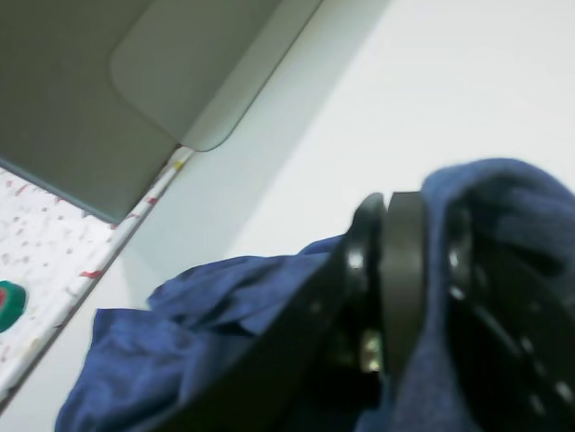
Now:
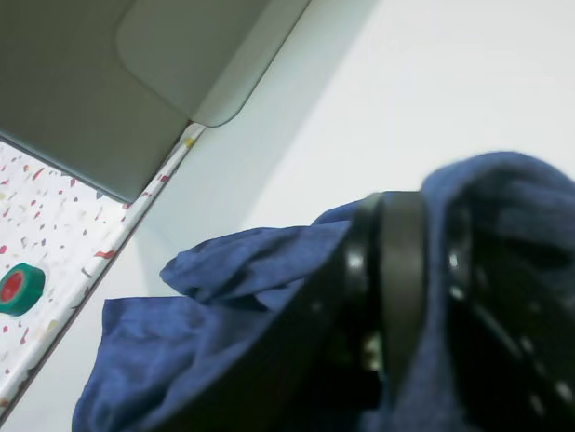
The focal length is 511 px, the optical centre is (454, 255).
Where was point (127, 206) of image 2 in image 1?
[114, 226]
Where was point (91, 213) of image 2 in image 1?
[76, 232]
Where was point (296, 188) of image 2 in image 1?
[282, 217]
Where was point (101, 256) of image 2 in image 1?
[86, 276]
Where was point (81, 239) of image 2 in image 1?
[65, 258]
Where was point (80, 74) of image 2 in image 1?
[72, 99]
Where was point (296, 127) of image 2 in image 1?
[284, 155]
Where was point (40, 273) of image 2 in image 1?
[22, 290]
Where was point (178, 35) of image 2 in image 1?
[170, 63]
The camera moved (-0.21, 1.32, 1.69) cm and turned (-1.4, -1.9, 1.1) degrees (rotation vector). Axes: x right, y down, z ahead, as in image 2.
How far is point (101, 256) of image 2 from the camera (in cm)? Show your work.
Match in image 1: (86, 276)
Lens distortion: small
Without the rotation = (86, 276) rotated by (1.4, 1.9, -1.1) degrees = (112, 270)
Parallax in y = 270 − 256 = 14 px
Pixels from centre = 270 − 255 = 15 px
Depth = (focal length × move down − pixels from centre × move ahead) ÷ parallax = (511 × 1.32 − 15 × 1.69) ÷ 14 = (674.52 − 25.35) ÷ 14 = 649.17 ÷ 14 = 46.4 cm
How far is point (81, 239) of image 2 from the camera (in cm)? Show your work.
Match in image 1: (65, 258)
Lens distortion: small
Without the rotation = (65, 258) rotated by (1.4, 1.9, -1.1) degrees = (91, 253)
Parallax in y = 253 − 239 = 14 px
Pixels from centre = 253 − 255 = -2 px
Depth = (focal length × move down − pixels from centre × move ahead) ÷ parallax = (511 × 1.32 − (-2) × 1.69) ÷ 14 = (674.52 − (-3.38)) ÷ 14 = 677.9 ÷ 14 = 48.4 cm
